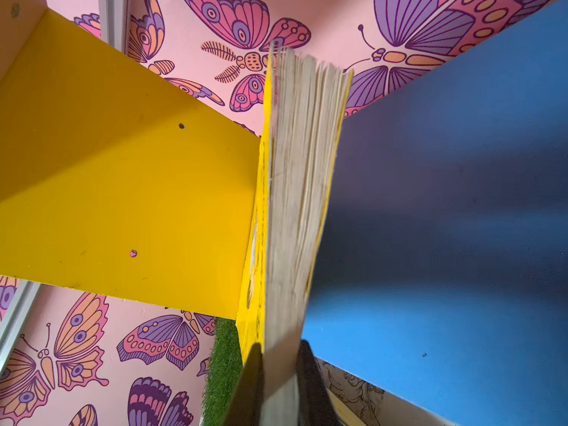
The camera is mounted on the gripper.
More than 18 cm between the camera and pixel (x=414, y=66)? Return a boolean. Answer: true
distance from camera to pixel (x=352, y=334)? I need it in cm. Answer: 17.0
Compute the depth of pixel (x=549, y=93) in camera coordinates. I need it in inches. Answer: 4.9
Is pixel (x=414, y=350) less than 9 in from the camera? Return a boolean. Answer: true
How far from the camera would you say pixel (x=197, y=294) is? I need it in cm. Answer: 25.5
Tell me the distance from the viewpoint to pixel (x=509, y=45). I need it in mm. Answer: 147
